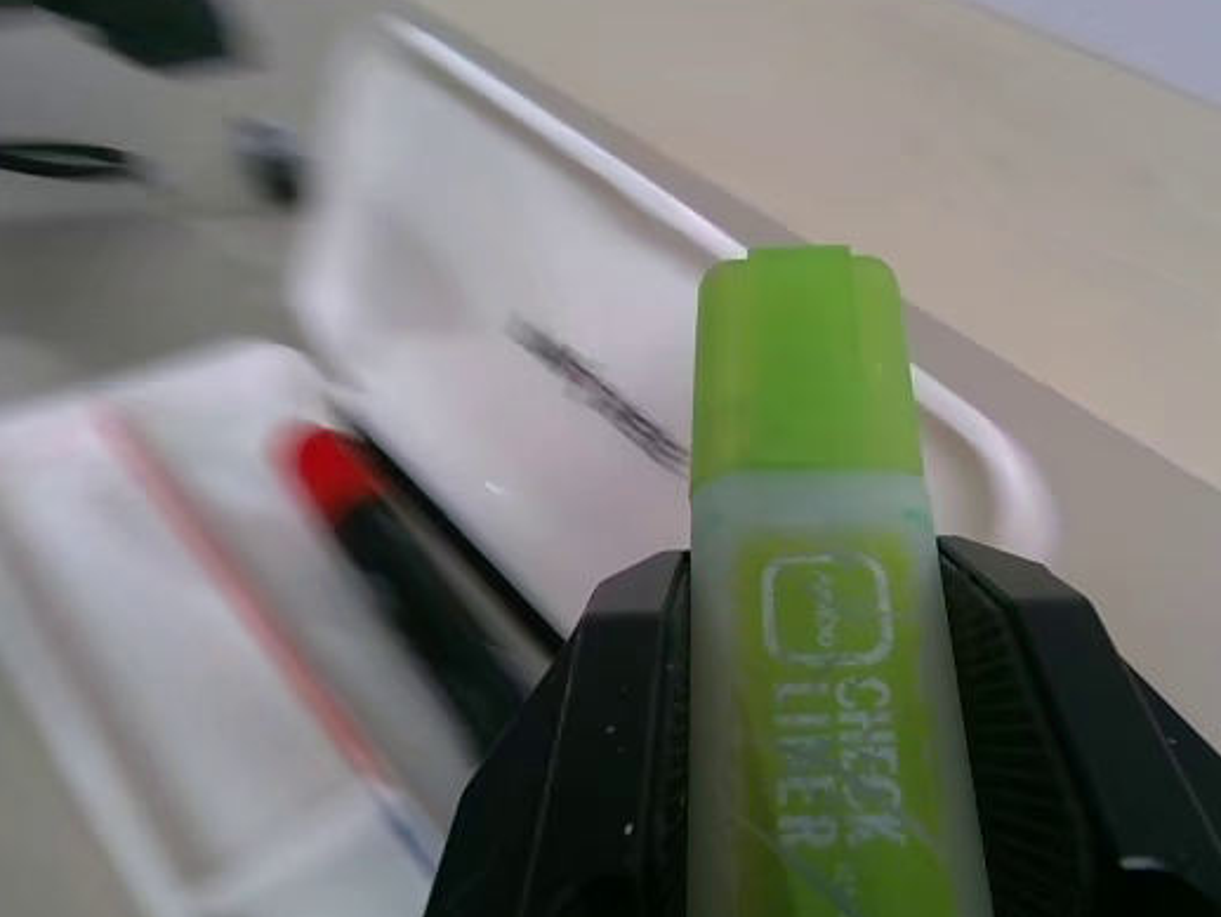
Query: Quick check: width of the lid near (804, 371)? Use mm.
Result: about 23 mm
